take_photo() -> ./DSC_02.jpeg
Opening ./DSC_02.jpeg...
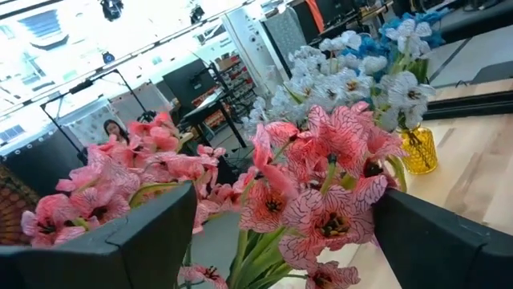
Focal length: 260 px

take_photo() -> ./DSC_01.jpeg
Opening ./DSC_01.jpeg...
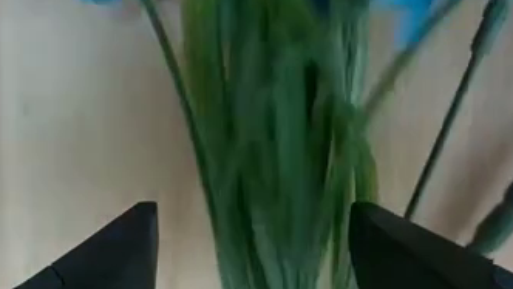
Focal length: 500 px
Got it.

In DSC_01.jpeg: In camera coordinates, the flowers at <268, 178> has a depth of 11.0 centimetres.
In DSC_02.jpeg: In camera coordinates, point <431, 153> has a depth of 51.3 centimetres.
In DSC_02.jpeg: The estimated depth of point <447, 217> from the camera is 7.2 centimetres.
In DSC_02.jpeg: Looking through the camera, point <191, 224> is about 9.9 centimetres away.
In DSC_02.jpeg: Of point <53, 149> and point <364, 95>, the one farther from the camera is point <53, 149>.
